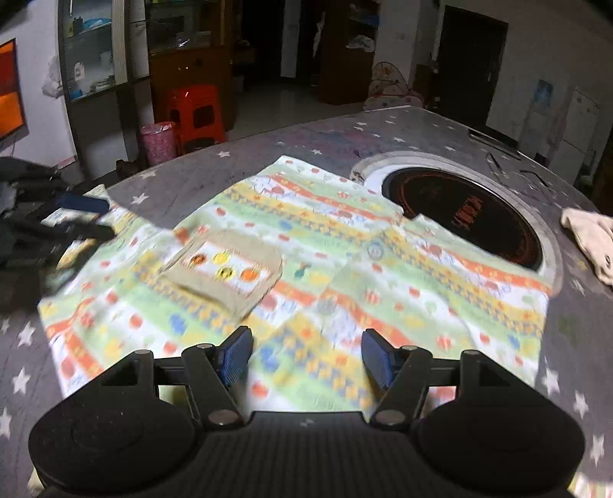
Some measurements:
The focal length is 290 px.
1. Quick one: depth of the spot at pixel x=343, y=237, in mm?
241 mm
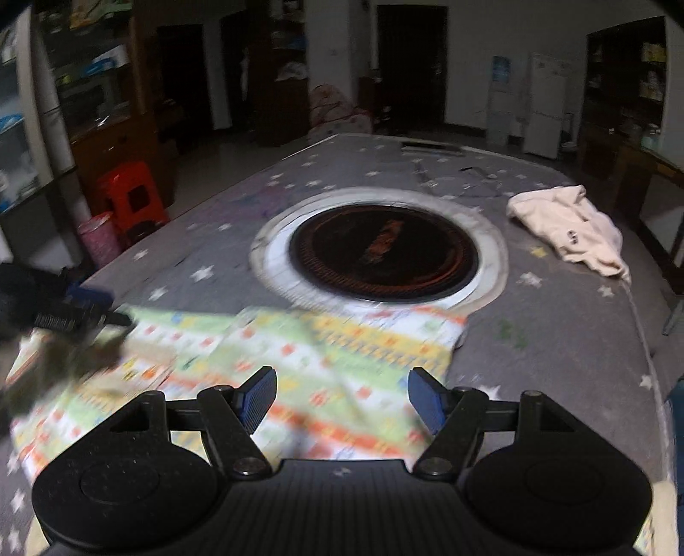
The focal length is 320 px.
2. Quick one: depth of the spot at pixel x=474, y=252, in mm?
363 mm
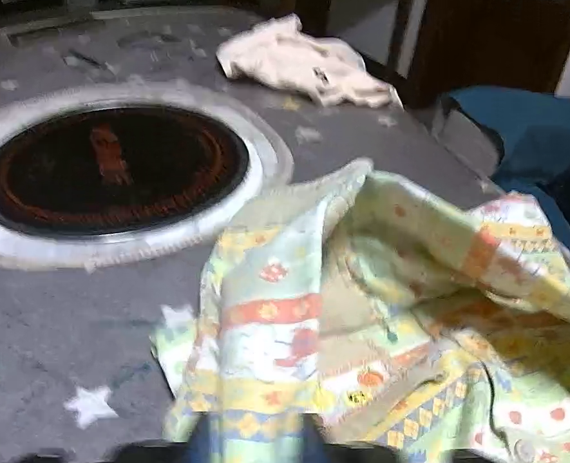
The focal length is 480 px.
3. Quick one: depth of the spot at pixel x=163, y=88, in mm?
519 mm
